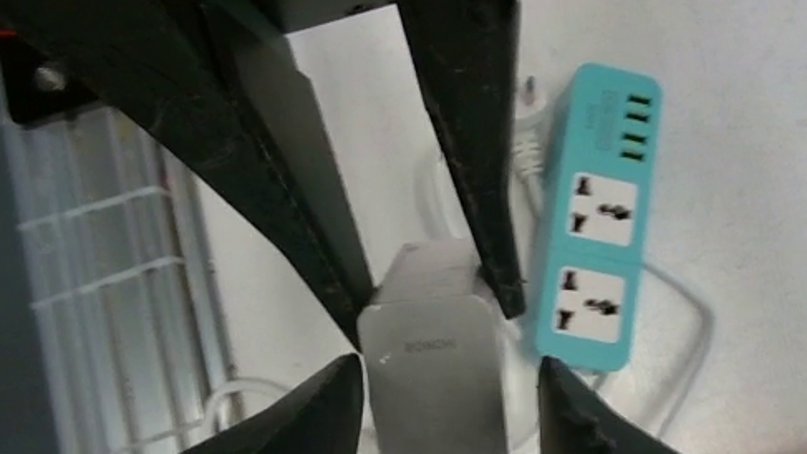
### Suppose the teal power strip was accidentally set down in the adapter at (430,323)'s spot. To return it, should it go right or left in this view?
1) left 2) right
2

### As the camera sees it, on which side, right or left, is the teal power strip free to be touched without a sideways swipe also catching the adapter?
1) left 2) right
2

